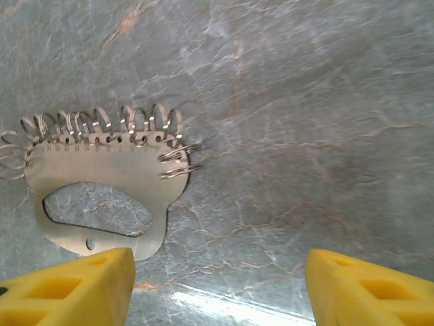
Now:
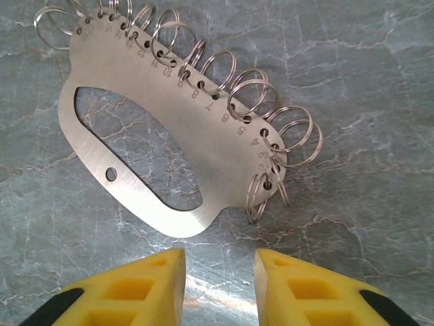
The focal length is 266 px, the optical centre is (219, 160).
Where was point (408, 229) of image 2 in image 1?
[224, 198]
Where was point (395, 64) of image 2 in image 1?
[193, 82]
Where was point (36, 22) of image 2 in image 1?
out of view
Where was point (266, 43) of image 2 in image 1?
[120, 89]
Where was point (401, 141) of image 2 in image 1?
[207, 135]
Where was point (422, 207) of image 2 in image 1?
[228, 179]
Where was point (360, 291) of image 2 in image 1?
on the gripper
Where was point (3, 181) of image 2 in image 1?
out of view
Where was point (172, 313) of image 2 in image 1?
on the gripper
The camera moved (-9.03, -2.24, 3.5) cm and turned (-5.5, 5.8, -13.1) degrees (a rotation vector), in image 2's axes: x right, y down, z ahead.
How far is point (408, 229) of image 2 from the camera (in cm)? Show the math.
Same point in image 1: (224, 198)
Lens distortion: small
Corrected for the turn = (224, 198) rotated by (5.5, -5.8, 13.1) degrees = (191, 170)
Disparity in x = 191 − 408 = -217 px
Pixels from centre = 191 − 219 = -28 px
Depth = (focal length × move right − pixels from centre × move ahead) ÷ disparity = (266 × (-9.03) − (-28) × 3.5) ÷ (-217) = (-2401.98 − (-98)) ÷ (-217) = -2303.98 ÷ (-217) = 10.6 cm
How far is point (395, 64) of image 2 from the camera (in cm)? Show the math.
Same point in image 1: (193, 82)
Lens distortion: small
Corrected for the turn = (193, 82) rotated by (5.5, -5.8, 13.1) degrees = (187, 45)
Disparity in x = 187 − 395 = -208 px
Pixels from centre = 187 − 219 = -32 px
Depth = (focal length × move right − pixels from centre × move ahead) ÷ disparity = (266 × (-9.03) − (-32) × 3.5) ÷ (-208) = (-2401.98 − (-112)) ÷ (-208) = -2289.98 ÷ (-208) = 11.0 cm
